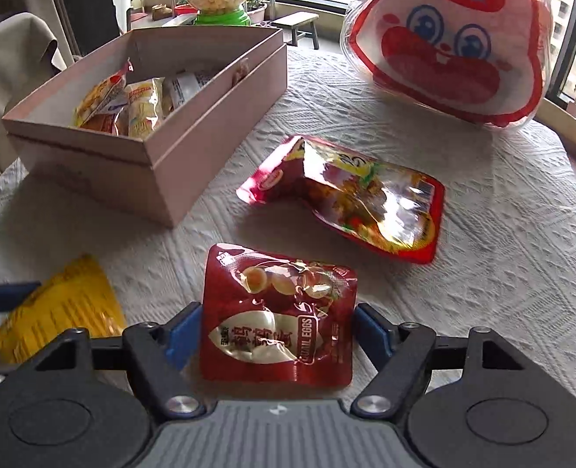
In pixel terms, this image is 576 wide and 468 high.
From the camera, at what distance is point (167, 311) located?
16.0cm

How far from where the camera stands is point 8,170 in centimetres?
22.8

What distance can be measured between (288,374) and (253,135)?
0.194 meters

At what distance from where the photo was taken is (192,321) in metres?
0.113

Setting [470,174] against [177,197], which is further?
[470,174]

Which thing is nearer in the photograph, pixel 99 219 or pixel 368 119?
pixel 99 219

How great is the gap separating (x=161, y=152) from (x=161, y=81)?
15.7cm

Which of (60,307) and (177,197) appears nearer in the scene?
(60,307)

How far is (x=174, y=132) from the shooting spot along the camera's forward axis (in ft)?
0.545

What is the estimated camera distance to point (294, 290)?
12.7cm

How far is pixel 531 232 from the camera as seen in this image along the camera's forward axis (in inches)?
7.61

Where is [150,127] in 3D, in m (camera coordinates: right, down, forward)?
(-0.105, -0.082, 0.226)

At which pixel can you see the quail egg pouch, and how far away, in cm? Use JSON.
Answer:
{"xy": [278, 316], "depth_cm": 12.1}

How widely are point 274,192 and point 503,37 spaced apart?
24.8 centimetres

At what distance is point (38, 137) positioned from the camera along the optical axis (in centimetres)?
18.1

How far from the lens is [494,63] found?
0.219 metres

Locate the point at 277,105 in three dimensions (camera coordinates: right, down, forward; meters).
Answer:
(-0.010, -0.118, 0.284)

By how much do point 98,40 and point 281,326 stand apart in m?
1.302
